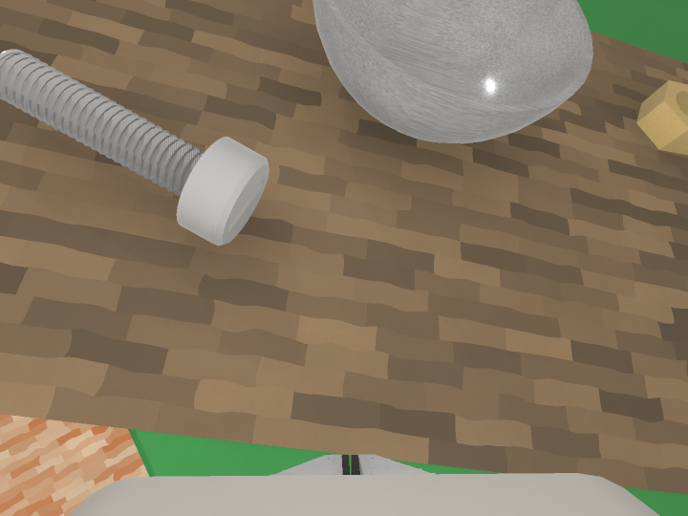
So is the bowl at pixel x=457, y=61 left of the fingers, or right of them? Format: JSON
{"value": "right"}

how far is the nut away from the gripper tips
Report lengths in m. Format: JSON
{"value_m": 0.280}

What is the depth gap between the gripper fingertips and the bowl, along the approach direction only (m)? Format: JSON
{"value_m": 0.123}

